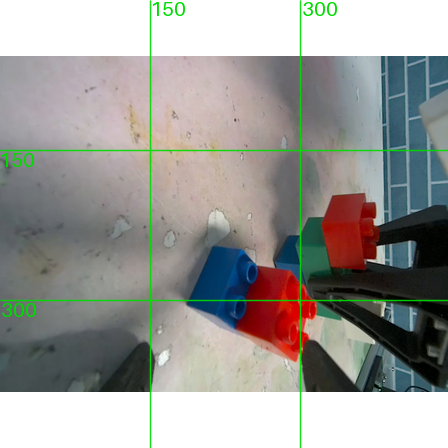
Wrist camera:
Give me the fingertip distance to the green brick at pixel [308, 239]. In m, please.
0.087 metres
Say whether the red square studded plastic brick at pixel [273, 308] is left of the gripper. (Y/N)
N
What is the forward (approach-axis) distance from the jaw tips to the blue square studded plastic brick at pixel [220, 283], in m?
0.019 metres
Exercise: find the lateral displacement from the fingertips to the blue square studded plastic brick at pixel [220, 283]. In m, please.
Left 0.003 metres
